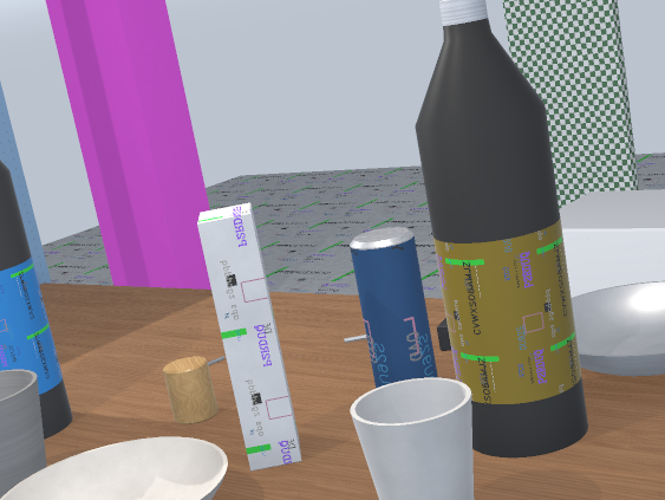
### Is the bottle located at (500, 242) located more distant from the camera compared to pixel (638, 305)?
No.

### Okay, pixel (173, 495) versus the cup located at (421, 460): which one's closer to the camera?
Should be the cup located at (421, 460).

### Report the point-to-point distance between the cup located at (421, 460) and the bottle located at (500, 242). Use millimetres.
Close to 166 millimetres.

### Is the bowl located at (110, 499) nearer than 400 millimetres to the camera or not?
No.

### How far does pixel (196, 361) lie from the point of view of this shot, in millimetres?
Roughly 963 millimetres from the viewpoint.

